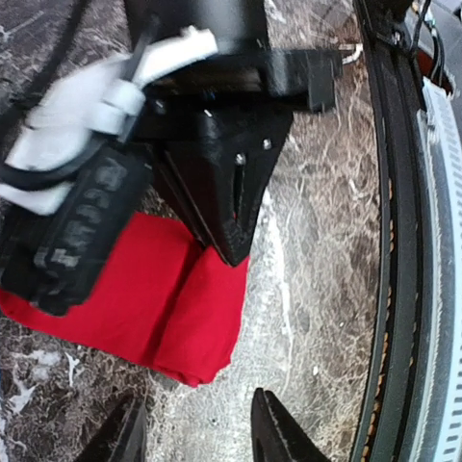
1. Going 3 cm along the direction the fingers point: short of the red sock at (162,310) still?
yes
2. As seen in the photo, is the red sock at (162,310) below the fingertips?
no
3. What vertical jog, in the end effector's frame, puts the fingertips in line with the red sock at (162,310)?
2.0 cm down
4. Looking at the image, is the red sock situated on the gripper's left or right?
left
